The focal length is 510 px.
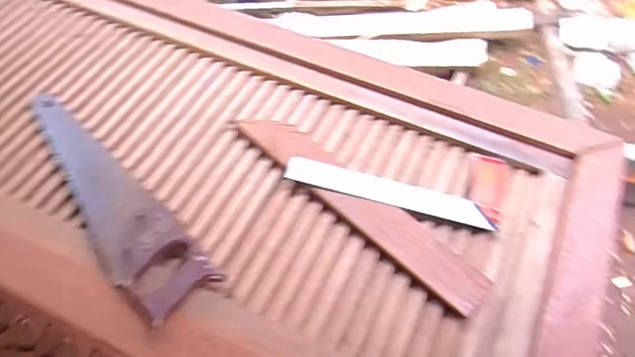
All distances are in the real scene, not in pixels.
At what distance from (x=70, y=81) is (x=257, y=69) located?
315 mm

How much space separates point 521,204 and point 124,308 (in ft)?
1.799

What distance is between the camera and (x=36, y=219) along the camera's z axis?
2.242 feet

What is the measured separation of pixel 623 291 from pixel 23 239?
222.6 cm

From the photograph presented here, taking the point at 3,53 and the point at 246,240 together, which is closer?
the point at 246,240

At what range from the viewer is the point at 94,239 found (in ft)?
2.173

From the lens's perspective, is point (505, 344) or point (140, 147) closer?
point (505, 344)

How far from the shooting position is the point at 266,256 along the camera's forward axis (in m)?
0.679

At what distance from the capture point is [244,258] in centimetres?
67.4

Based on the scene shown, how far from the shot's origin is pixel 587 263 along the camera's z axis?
654 mm

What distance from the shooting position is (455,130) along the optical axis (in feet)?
2.641

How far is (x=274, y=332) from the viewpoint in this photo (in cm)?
61.4

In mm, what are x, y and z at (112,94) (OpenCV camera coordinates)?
(-341, -140, 844)

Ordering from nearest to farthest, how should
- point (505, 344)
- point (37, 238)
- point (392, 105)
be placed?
point (505, 344) → point (37, 238) → point (392, 105)

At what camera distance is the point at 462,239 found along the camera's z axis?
2.296 feet

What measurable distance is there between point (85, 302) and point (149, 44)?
0.499 meters

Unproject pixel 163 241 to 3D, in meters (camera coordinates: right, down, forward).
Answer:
(-0.198, 0.082, 0.656)

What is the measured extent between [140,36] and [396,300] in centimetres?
66.0

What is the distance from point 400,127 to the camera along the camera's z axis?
81.2 centimetres

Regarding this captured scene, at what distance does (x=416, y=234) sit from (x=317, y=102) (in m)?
0.283

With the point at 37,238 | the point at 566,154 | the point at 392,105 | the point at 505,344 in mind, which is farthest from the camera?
the point at 392,105

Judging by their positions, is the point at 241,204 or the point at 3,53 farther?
the point at 3,53

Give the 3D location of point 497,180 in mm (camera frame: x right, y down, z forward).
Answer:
(270, 3, 764)
